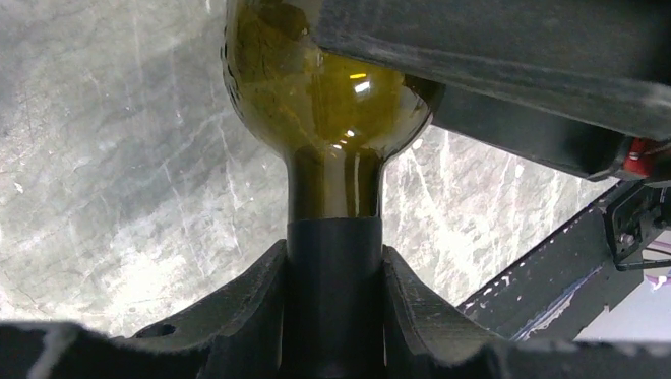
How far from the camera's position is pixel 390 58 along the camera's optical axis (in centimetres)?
9.7

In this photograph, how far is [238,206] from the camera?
0.247 meters

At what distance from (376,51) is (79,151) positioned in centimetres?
17.0

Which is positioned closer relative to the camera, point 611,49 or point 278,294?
point 611,49

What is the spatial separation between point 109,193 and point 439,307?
184 mm

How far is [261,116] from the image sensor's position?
4.96 inches

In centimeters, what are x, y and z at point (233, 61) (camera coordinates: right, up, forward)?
(-2.9, 3.7, 12.9)

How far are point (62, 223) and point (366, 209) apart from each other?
16.2 cm

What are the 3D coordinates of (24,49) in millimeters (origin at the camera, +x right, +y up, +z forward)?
(-133, 60, 195)

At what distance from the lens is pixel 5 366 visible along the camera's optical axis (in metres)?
0.033

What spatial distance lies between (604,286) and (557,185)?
13.8 cm

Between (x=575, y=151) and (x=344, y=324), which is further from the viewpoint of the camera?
(x=575, y=151)

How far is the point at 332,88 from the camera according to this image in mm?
116

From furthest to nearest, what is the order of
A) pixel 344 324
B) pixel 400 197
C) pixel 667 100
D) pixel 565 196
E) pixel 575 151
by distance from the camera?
1. pixel 565 196
2. pixel 400 197
3. pixel 575 151
4. pixel 344 324
5. pixel 667 100

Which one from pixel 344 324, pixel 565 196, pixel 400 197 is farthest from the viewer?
pixel 565 196

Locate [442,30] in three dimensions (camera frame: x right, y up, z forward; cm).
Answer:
(2.3, 3.3, 9.2)

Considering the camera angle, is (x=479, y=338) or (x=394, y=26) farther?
(x=394, y=26)

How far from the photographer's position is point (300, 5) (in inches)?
4.55

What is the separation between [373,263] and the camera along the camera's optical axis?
4.69 inches

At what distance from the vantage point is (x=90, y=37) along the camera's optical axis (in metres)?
0.206

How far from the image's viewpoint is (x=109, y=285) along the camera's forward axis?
22.2 cm

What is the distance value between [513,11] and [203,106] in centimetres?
17.9

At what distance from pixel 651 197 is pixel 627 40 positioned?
44.7 centimetres
